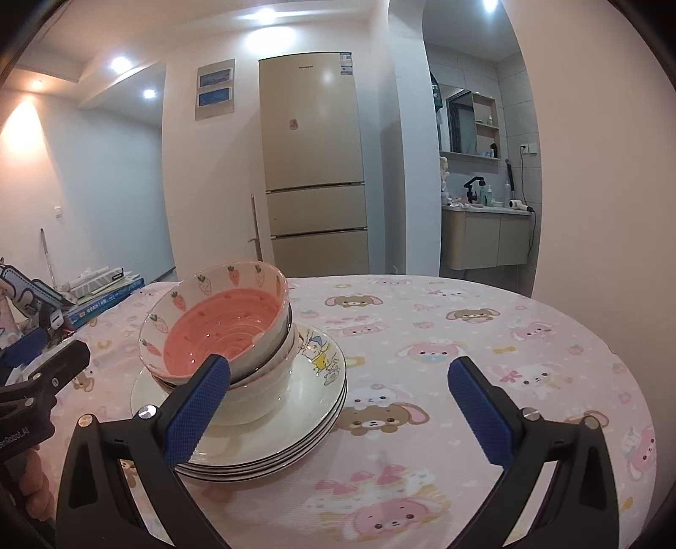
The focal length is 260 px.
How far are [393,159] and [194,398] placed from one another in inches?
65.17

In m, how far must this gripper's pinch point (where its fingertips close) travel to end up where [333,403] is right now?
0.062

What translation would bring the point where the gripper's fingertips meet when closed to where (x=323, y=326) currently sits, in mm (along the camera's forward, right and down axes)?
(247, -20, 28)

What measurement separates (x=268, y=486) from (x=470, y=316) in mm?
363

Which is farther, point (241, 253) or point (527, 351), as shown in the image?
point (241, 253)

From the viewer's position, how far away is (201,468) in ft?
0.365

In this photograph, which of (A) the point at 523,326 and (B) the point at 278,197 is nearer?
(A) the point at 523,326

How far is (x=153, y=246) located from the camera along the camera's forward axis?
2885mm

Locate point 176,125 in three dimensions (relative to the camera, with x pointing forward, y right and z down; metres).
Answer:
(1.418, -1.211, -1.188)

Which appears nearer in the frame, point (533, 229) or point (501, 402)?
point (501, 402)

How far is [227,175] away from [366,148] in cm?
100.4

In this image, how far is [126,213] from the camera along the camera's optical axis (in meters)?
2.268

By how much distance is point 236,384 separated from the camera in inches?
5.04

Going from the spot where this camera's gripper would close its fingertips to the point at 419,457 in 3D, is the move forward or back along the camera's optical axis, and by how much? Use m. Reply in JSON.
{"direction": "forward", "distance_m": 0.030}

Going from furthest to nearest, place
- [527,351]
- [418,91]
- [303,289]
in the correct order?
[418,91] → [303,289] → [527,351]

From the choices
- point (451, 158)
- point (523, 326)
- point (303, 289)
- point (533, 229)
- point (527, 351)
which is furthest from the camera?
point (451, 158)

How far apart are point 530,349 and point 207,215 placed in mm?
1926

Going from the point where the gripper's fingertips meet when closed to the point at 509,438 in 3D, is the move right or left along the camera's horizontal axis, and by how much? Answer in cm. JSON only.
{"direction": "right", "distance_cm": 4.9}

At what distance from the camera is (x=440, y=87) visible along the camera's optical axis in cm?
150.6

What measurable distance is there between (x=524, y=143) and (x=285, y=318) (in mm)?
2341

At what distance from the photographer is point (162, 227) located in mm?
3101

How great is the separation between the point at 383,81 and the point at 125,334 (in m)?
1.860

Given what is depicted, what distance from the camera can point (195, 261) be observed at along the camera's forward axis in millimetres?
1762

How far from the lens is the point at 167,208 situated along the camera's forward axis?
1617 mm

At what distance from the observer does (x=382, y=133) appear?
156.2 centimetres

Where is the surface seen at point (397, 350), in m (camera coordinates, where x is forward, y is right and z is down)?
(0.305, 0.074, 0.084)

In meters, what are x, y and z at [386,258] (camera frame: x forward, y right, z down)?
(1.897, 0.367, -0.175)
